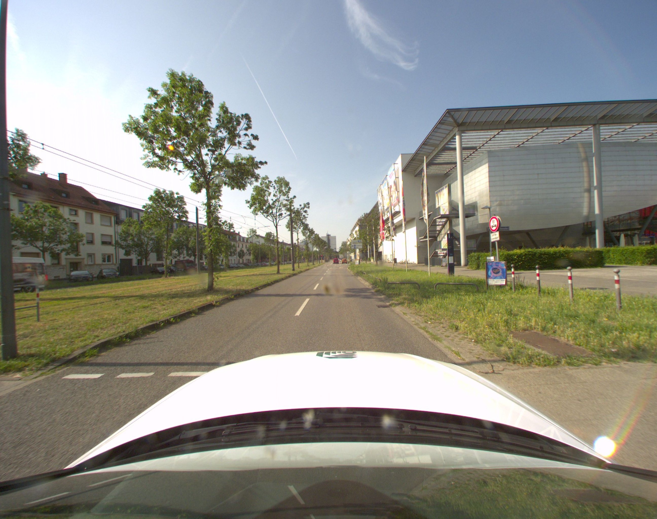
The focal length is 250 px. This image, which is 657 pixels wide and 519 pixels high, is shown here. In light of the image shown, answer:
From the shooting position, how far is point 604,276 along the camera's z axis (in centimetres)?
1244

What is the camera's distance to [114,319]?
618cm

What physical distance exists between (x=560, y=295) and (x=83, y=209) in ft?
175

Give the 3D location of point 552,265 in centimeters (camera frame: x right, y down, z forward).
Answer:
(1645, 56, 1842)

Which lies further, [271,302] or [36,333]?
[271,302]

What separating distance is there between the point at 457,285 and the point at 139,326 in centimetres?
1133

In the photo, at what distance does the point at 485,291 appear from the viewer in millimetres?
8966

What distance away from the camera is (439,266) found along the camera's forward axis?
1202 inches

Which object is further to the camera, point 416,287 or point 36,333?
point 416,287

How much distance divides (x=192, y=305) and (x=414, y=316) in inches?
259

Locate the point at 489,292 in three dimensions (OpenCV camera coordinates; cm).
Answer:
(546, 119, 858)

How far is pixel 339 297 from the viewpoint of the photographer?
9981 millimetres

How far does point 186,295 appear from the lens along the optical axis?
10016mm

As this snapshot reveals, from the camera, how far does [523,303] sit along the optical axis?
243 inches

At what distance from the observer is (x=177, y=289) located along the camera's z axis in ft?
43.3

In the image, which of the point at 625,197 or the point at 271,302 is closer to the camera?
the point at 271,302

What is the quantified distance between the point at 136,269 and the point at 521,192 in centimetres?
6035

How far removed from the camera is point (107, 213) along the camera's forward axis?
40.3 meters

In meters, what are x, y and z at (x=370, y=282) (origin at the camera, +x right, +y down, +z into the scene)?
(2.17, 1.42, 14.45)

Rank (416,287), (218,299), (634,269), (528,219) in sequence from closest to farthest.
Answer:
(218,299) → (416,287) → (634,269) → (528,219)

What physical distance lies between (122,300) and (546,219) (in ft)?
130

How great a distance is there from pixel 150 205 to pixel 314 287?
20.2 metres

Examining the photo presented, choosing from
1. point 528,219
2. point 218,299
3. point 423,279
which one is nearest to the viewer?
point 218,299
